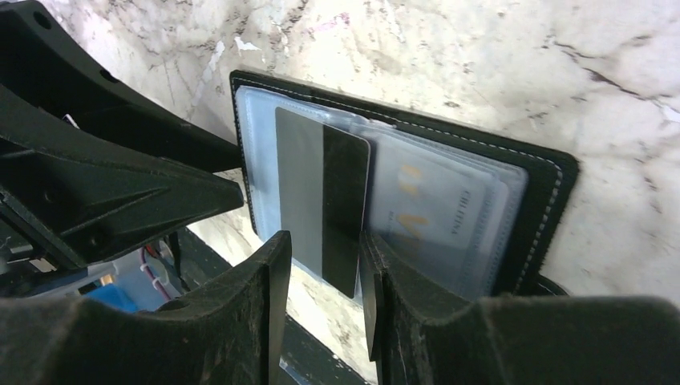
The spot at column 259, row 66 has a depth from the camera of 170 mm.
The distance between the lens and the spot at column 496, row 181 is 107 mm.
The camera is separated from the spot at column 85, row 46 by 331 mm.
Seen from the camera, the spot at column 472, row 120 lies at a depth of 110 mm.
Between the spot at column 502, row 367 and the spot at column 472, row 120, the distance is 92 mm.
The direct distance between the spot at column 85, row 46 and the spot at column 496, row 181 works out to 396 mm.
